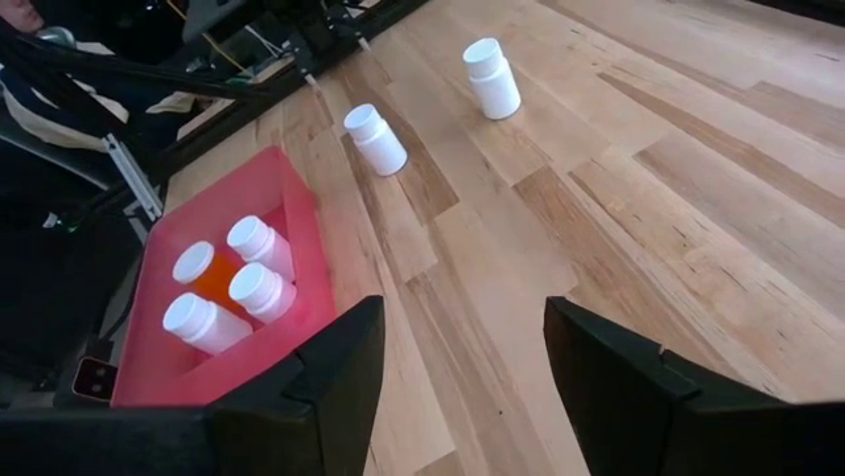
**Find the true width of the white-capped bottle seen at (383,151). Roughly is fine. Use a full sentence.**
The span of the white-capped bottle seen at (383,151) from edge to edge is 0.04 m.

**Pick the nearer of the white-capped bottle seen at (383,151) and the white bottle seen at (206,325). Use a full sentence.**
Of the white-capped bottle seen at (383,151) and the white bottle seen at (206,325), the camera is closer to the white bottle.

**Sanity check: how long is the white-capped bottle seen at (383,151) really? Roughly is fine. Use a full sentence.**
Taking its longest dimension, the white-capped bottle seen at (383,151) measures about 0.08 m.

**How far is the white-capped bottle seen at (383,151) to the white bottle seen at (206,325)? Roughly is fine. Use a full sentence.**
Taking depth into account, the white-capped bottle seen at (383,151) and the white bottle seen at (206,325) are 0.24 m apart.

